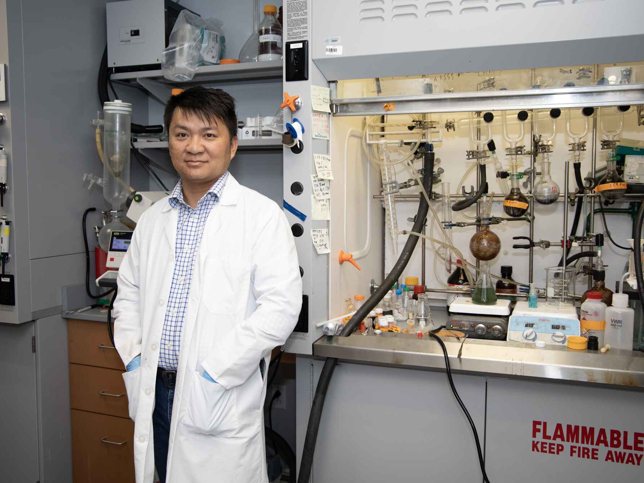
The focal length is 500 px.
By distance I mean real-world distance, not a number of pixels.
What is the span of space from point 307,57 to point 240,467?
1328 millimetres

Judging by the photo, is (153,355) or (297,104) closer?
(153,355)

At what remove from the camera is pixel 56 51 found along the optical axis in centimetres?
230

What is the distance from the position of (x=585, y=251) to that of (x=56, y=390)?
7.91 feet

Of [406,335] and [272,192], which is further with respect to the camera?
[272,192]

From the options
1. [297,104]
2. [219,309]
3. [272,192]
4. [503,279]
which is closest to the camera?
[219,309]

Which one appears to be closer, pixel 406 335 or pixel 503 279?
pixel 406 335

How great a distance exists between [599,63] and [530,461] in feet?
4.28

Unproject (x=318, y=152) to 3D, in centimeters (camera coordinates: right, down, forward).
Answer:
(-1, -32, 180)

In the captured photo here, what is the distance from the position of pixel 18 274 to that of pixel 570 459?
2.21 meters

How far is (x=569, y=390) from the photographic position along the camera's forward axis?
1581mm

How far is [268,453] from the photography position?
2.46m

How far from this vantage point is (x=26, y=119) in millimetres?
2152

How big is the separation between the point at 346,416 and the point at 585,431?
2.57ft

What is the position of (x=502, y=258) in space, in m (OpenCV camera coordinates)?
(0.84, 0.08, 2.32)

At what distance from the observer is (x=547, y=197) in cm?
206

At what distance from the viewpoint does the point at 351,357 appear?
173 cm

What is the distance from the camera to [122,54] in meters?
2.52

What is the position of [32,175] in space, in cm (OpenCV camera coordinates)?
(-125, -29, 218)

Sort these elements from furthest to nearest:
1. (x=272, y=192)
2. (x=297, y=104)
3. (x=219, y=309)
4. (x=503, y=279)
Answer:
(x=272, y=192), (x=503, y=279), (x=297, y=104), (x=219, y=309)

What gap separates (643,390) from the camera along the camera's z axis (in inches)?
59.2

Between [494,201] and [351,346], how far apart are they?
3.51ft

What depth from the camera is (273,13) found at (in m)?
2.33
